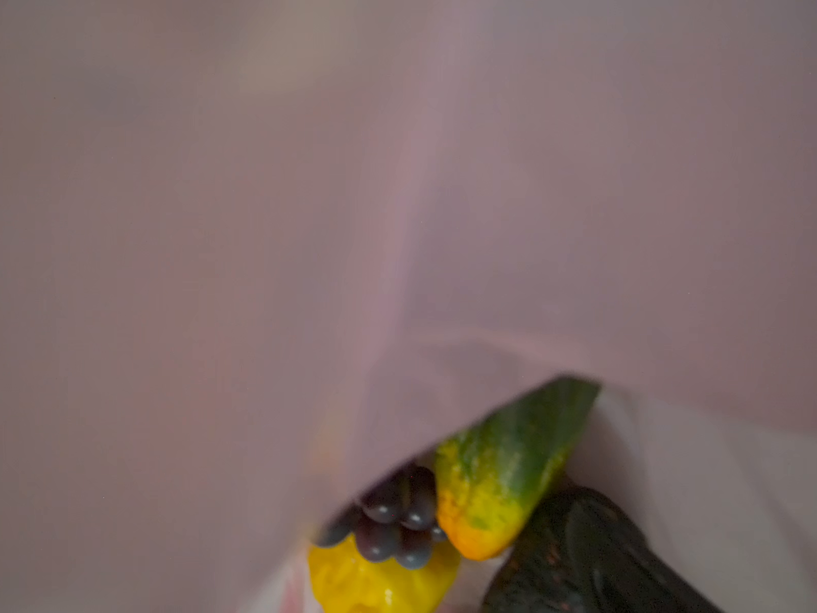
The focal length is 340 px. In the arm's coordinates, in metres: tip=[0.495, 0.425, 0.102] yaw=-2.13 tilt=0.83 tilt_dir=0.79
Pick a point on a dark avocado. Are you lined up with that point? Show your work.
Dark avocado: pixel (583, 557)
Spot straight below the gripper: (477, 455)
Gap right in the picture: about 0.039 m
Gap up in the picture: about 0.000 m
Picture right, in the arm's axes = (cos(yaw), sin(yaw)) = (cos(-2.13), sin(-2.13)) = (-0.531, -0.848)
Picture up, in the arm's axes = (-sin(yaw), cos(yaw)) = (0.848, -0.531)
Move = gap right * picture right + gap up * picture up = 0.039 * (-0.531, -0.848) + 0.000 * (0.848, -0.531) = (-0.021, -0.033) m
Target = tip + move = (0.495, 0.425) + (-0.021, -0.033) = (0.474, 0.392) m
Length of the move = sqrt((-0.021)^2 + (-0.033)^2) = 0.039 m
Lined up (within 0.02 m)? 0.039 >= 0.02, so no
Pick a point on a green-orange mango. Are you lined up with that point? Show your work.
Green-orange mango: pixel (504, 478)
Spot straight below the gripper: (477, 455)
Gap right in the picture: about 0.009 m
Gap up in the picture: about -0.005 m
Picture right, in the arm's axes = (cos(yaw), sin(yaw)) = (cos(-2.13), sin(-2.13)) = (-0.531, -0.848)
Picture up, in the arm's axes = (-sin(yaw), cos(yaw)) = (0.848, -0.531)
Move = gap right * picture right + gap up * picture up = 0.009 * (-0.531, -0.848) + (-0.005) * (0.848, -0.531) = (-0.009, -0.005) m
Target = tip + move = (0.495, 0.425) + (-0.009, -0.005) = (0.486, 0.420) m
Length of the move = sqrt((-0.009)^2 + (-0.005)^2) = 0.010 m
Lined up (within 0.02 m)? 0.010 < 0.02, so yes
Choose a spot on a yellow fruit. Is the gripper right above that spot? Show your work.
Yellow fruit: pixel (371, 584)
Spot straight below the gripper: (477, 455)
Gap right in the picture: about -0.034 m
Gap up in the picture: about -0.068 m
Picture right, in the arm's axes = (cos(yaw), sin(yaw)) = (cos(-2.13), sin(-2.13)) = (-0.531, -0.848)
Picture up, in the arm's axes = (-sin(yaw), cos(yaw)) = (0.848, -0.531)
Move = gap right * picture right + gap up * picture up = -0.034 * (-0.531, -0.848) + (-0.068) * (0.848, -0.531) = (-0.040, 0.065) m
Target = tip + move = (0.495, 0.425) + (-0.040, 0.065) = (0.455, 0.490) m
Length of the move = sqrt((-0.040)^2 + 0.065^2) = 0.076 m
Lined up (within 0.02 m)? 0.076 >= 0.02, so no
